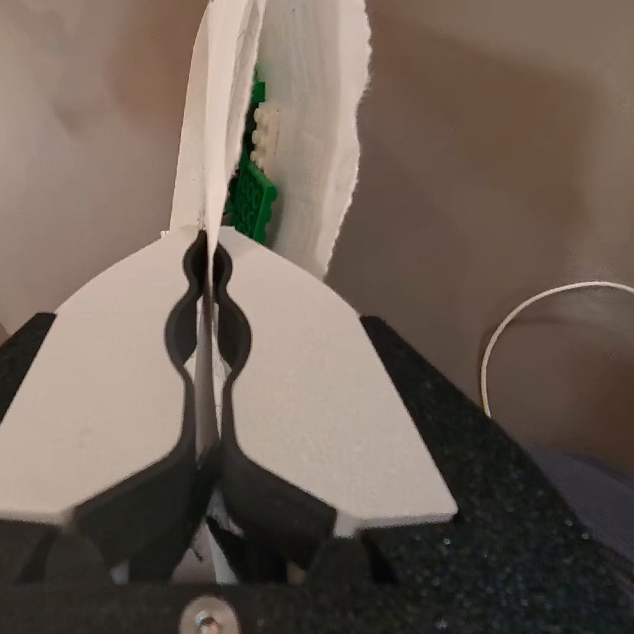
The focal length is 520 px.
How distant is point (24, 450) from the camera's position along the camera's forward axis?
65mm

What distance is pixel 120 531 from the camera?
6.7 cm

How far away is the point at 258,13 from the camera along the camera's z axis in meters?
0.103

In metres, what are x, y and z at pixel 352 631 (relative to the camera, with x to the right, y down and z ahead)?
(0.002, 0.030, 0.055)

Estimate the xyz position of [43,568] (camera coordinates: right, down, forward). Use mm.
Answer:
(-32, 28, 56)

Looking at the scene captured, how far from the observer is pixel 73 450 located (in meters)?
0.067

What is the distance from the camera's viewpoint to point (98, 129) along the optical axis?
9.64 inches

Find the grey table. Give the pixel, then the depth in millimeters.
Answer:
[53,53], 234 millimeters

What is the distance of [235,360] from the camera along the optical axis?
0.100m

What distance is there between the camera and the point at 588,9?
0.268m

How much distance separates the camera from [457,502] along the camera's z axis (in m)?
0.073

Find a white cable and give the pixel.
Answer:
[615, 286]
